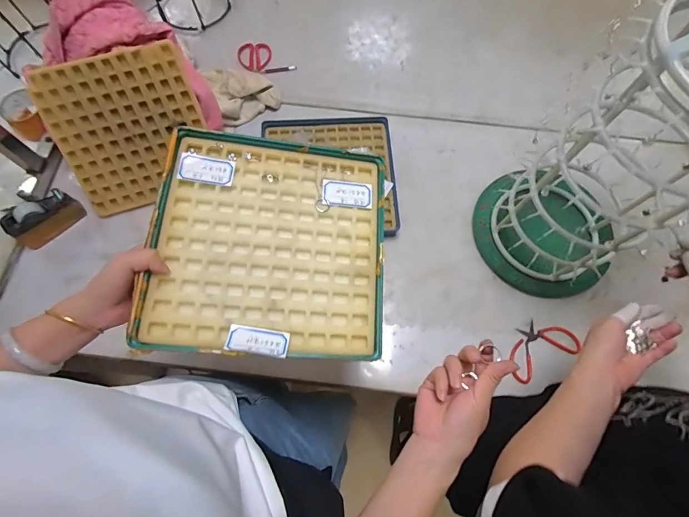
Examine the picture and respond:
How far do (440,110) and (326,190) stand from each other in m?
0.492

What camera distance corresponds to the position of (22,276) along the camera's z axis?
0.698 metres

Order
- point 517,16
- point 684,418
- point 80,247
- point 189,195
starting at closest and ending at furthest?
point 684,418, point 189,195, point 80,247, point 517,16

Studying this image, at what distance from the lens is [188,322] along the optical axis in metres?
0.404

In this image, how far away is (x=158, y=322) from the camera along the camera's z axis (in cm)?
39.6

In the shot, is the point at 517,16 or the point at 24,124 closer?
the point at 24,124

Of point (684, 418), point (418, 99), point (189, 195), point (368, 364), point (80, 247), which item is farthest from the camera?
point (418, 99)

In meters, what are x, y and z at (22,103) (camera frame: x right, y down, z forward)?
(-0.700, -0.338, 0.786)

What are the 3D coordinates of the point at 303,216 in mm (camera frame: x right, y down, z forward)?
(-52, -54, 463)

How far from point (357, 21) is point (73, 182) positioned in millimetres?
748

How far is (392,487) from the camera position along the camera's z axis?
357 millimetres

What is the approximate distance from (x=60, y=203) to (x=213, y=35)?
548 millimetres

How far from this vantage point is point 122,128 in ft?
2.205

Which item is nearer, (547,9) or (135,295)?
(135,295)

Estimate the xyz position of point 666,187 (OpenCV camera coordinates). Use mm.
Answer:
(347, -76, 390)

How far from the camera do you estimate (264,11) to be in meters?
0.910

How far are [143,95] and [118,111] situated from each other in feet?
0.181

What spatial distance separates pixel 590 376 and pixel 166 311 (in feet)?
1.611

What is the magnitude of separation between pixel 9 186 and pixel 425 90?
948mm

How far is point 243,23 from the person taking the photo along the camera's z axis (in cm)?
91.5

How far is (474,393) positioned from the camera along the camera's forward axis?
36.3cm

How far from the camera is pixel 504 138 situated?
2.576ft

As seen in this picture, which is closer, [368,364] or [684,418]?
[684,418]
